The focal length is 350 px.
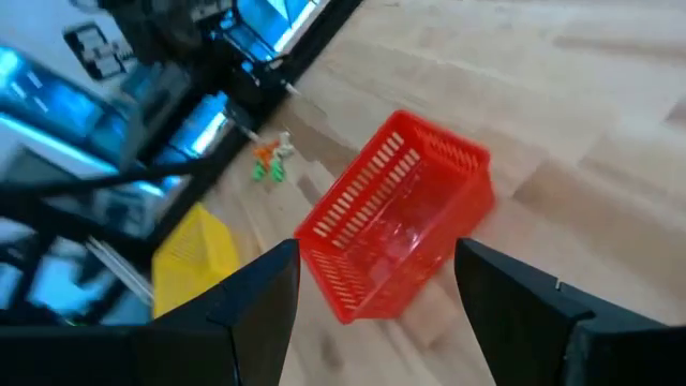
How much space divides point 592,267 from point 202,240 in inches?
18.96

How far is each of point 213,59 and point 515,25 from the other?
0.432 meters

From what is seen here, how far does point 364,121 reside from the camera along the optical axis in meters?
0.433

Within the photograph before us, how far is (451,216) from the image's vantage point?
9.31 inches

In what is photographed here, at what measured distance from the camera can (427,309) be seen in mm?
262

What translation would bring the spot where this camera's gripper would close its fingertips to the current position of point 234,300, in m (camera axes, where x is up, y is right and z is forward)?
(-0.002, -0.033, -0.043)

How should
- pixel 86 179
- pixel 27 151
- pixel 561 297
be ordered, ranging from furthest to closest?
pixel 27 151 > pixel 86 179 > pixel 561 297

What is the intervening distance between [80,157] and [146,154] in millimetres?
2514

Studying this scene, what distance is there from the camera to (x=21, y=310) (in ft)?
2.071

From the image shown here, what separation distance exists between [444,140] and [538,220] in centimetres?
8.8

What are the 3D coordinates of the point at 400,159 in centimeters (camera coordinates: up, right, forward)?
(3.1, 4.7, 32.5)

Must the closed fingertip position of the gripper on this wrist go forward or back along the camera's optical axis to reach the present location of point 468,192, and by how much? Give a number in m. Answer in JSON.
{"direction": "forward", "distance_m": 0.121}

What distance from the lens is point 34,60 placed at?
2.349 metres

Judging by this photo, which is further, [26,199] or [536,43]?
[26,199]

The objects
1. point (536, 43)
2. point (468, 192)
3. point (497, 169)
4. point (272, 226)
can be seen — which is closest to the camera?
point (468, 192)

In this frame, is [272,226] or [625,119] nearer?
[625,119]

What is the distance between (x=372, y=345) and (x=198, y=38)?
37.9 centimetres

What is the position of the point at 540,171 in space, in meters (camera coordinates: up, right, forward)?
(0.016, 0.143, 0.258)

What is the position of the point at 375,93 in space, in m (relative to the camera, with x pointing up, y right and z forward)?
(0.127, 0.033, 0.446)

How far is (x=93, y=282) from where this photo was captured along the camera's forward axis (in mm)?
691

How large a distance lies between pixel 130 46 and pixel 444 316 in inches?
16.97

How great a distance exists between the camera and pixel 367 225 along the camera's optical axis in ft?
1.113

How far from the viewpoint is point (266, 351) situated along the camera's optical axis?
2.95 inches

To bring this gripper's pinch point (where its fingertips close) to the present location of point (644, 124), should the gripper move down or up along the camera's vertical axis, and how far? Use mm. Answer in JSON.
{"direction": "up", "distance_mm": 63}

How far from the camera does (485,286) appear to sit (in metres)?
0.086

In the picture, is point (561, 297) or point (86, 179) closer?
point (561, 297)

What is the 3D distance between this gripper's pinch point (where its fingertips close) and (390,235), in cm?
21.1
